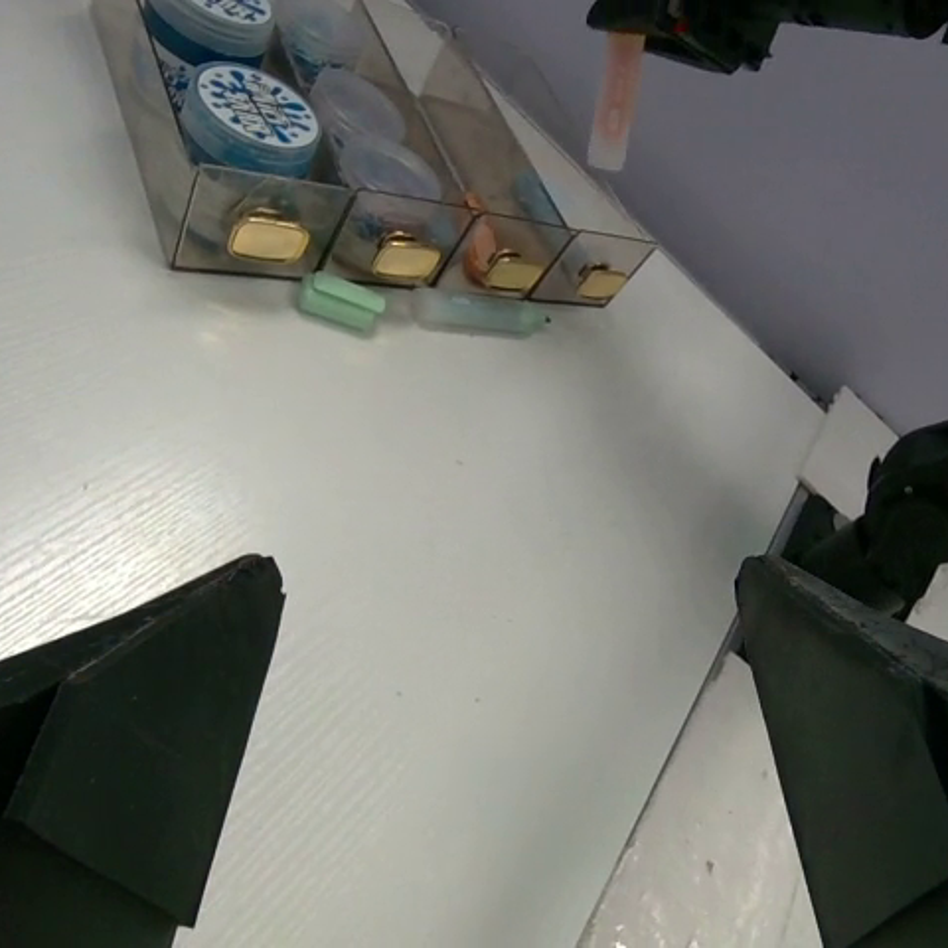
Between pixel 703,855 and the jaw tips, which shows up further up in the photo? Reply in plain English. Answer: The jaw tips are further up in the photo.
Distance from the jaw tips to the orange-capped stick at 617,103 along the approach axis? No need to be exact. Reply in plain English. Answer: Projected onto the approach axis, the distance from the fingertips to the orange-capped stick at 617,103 comes to 39cm.
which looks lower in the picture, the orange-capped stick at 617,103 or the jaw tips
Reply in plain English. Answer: The jaw tips are lower in the picture.
